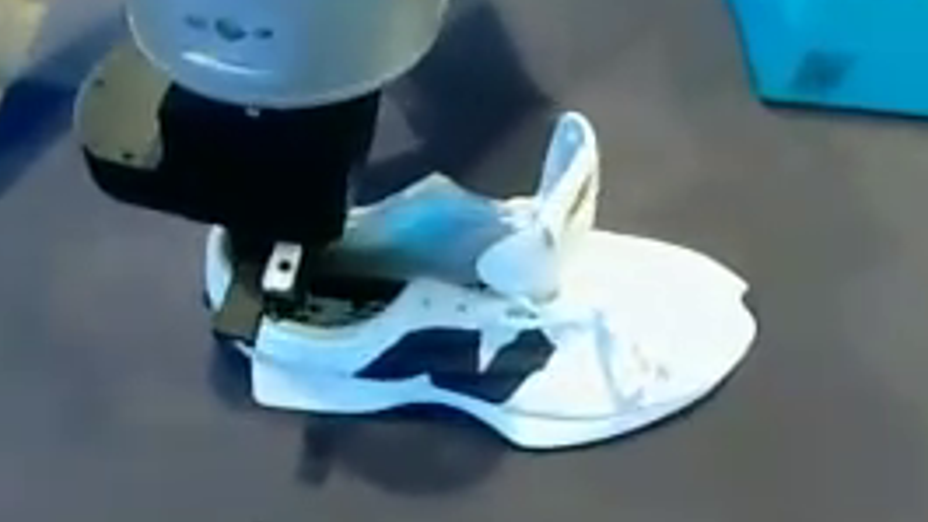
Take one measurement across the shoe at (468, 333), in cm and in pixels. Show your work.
True size ~ 22.3 cm
Edges: (303, 409), (663, 246)
Apparent size = sqrt((663 - 303)**2 + (409 - 246)**2) = 395 px
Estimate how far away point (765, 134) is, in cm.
51.4
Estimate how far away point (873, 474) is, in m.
0.398
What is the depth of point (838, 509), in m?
0.389
